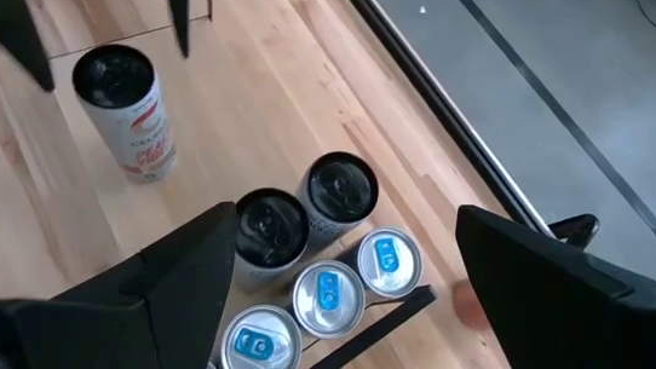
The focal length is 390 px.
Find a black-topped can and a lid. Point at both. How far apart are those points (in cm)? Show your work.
Black-topped can: pixel (338, 194), depth ≈ 28.4 cm
Lid: pixel (329, 294), depth ≈ 27.2 cm
Gap in the image plane ≈ 6.9 cm
Depth gap = 28.4 - 27.2 = 1.2 cm
Total distance = √(gap in the image plane² + depth gap²) = √(6.9² + 1.2²) = 7.0 cm
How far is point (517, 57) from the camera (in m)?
1.950
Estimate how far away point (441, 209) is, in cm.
52.1
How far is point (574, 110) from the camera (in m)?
1.887
